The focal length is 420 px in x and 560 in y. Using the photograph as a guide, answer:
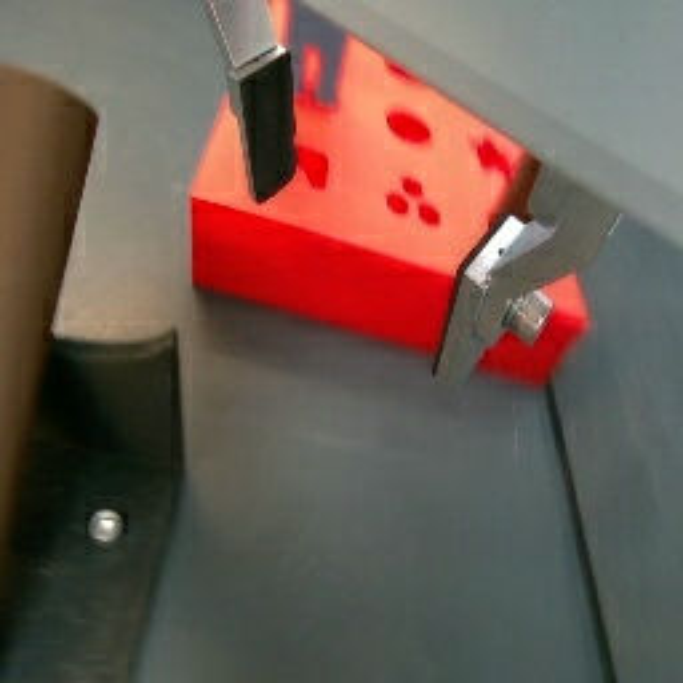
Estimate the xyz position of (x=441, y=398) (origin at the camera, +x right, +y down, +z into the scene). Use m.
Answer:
(0.065, 0.026, 0.251)

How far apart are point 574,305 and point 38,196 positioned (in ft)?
0.853

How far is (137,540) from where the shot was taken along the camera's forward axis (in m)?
0.168

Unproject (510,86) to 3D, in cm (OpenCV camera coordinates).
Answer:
(2.9, -3.1, 6.7)

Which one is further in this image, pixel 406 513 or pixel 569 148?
pixel 406 513

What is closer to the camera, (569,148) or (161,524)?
(569,148)

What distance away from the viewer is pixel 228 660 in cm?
16.2

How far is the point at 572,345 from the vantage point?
27.1cm

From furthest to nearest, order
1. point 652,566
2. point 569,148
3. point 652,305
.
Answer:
1. point 652,305
2. point 652,566
3. point 569,148

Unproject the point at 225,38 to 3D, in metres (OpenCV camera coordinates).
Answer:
(-0.036, -0.076, 0.139)

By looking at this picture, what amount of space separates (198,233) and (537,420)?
0.220 meters

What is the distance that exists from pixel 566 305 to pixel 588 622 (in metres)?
0.126

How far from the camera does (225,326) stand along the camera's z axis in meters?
0.238

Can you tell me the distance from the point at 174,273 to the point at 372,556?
0.537ft

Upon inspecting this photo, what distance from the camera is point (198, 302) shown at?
0.792 ft

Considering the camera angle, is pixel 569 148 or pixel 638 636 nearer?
pixel 569 148

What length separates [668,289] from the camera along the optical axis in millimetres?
250

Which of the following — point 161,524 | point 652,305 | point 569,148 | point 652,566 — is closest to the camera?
point 569,148

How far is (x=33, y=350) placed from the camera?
0.129m

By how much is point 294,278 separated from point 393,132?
0.136 metres

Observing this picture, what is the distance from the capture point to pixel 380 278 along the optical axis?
0.763 feet

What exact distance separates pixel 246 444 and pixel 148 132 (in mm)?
205

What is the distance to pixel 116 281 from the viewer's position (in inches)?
9.25
